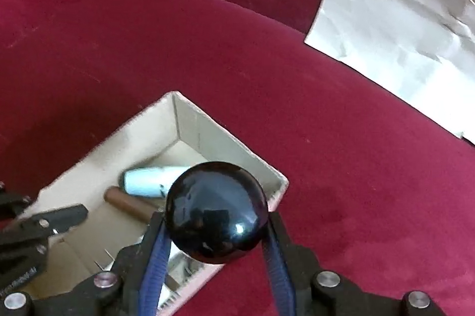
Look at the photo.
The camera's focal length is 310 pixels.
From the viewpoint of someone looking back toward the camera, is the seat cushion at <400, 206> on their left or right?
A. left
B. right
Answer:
A. left
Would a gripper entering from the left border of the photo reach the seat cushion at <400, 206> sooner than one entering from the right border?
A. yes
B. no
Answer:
B. no
